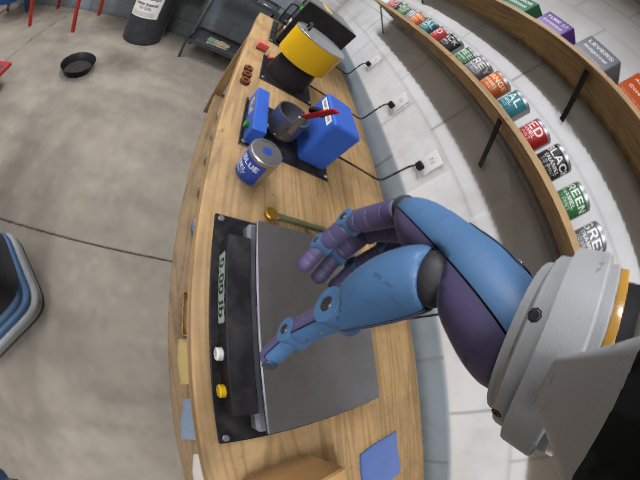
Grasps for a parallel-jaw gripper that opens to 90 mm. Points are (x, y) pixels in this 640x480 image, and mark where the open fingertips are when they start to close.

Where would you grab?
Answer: [[244, 147], [275, 173]]

